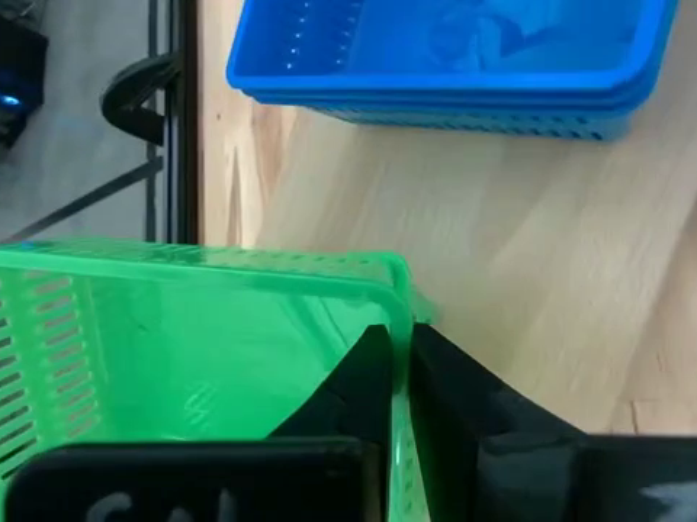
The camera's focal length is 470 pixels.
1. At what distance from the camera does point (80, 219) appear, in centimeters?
Roughly 213 centimeters.
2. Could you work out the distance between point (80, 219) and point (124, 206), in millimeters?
Around 359 millimeters.
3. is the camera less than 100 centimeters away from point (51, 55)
Nope.
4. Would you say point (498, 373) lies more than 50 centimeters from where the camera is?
Nope.
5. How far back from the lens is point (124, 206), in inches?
Maybe 76 inches.
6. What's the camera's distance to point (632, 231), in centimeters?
It's about 17 centimeters away.
